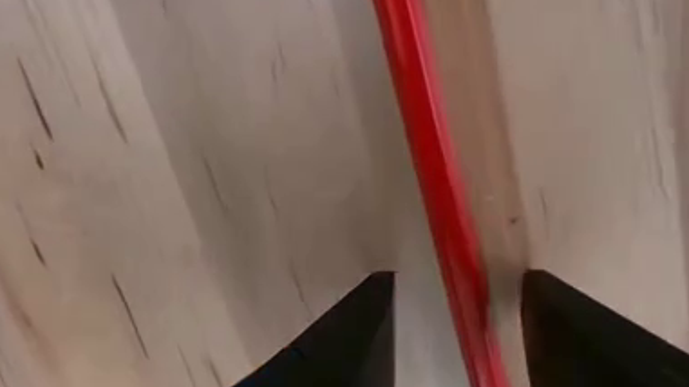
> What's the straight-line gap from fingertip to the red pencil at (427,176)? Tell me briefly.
The gap from the gripper tips to the red pencil at (427,176) is around 2.3 cm.
